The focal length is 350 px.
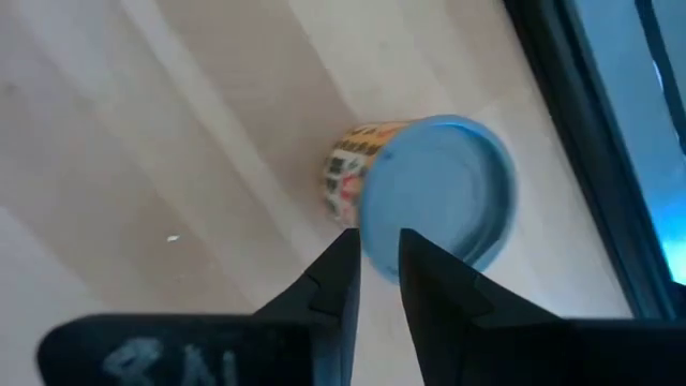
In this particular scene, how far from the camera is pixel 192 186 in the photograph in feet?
0.508

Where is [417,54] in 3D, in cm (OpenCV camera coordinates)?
(3.8, -6.9, 17.5)

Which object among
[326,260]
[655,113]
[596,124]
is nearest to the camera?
[326,260]

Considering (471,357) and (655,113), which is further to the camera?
(655,113)

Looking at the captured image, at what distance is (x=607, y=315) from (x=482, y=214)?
0.187 meters

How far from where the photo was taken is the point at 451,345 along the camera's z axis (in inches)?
2.69

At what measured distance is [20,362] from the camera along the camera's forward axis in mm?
146

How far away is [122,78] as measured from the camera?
5.56 inches

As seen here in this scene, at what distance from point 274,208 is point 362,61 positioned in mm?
83

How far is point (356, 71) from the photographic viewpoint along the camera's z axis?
0.168m

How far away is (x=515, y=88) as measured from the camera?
194mm

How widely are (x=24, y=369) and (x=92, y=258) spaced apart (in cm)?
5.4

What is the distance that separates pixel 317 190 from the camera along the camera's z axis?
171mm

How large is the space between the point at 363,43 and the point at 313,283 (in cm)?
13.3

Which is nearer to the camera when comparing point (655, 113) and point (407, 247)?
point (407, 247)

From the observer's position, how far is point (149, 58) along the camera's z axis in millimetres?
143

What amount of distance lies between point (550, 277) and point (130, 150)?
0.248 meters

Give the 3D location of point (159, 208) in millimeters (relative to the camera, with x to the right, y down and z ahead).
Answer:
(-80, 8, 152)

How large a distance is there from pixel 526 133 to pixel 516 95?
0.90 inches

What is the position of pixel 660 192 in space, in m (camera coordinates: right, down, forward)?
(0.221, 0.001, 0.238)

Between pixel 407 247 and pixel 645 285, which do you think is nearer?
pixel 407 247

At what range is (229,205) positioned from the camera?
0.526 ft

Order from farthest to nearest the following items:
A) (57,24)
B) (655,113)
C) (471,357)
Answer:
1. (655,113)
2. (57,24)
3. (471,357)
